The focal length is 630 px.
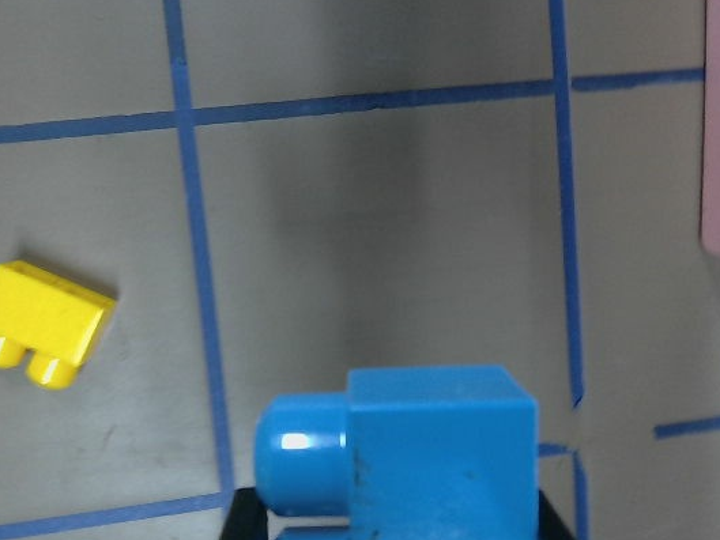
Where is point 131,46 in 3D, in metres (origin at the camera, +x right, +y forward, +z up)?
(-0.135, 0.371, 0.131)

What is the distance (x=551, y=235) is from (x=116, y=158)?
0.922 ft

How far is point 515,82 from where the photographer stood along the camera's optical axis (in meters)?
0.407

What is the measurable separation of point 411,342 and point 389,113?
0.484 ft

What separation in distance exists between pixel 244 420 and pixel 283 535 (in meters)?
0.269

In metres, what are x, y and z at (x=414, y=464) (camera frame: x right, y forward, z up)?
(0.011, 0.131, -0.041)

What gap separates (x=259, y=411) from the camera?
40.4 cm

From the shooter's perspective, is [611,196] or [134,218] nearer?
[134,218]

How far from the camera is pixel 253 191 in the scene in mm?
390

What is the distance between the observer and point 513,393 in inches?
5.36

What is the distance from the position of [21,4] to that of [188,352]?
8.83 inches

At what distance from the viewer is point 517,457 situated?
5.16 inches

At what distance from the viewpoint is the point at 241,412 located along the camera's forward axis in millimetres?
402

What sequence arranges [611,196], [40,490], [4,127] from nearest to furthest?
1. [4,127]
2. [40,490]
3. [611,196]

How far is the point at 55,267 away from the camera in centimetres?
37.8

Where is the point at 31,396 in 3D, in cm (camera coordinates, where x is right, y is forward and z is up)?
(-20.2, 38.2, -7.8)

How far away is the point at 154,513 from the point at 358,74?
1.008 feet

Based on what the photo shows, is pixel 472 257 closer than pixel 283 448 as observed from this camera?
No

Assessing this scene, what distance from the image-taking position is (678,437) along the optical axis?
0.450m

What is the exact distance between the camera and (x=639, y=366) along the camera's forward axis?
1.445ft

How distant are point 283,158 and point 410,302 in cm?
12.3

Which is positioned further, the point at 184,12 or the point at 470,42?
the point at 470,42

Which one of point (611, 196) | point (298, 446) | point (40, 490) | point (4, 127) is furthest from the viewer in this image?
point (611, 196)
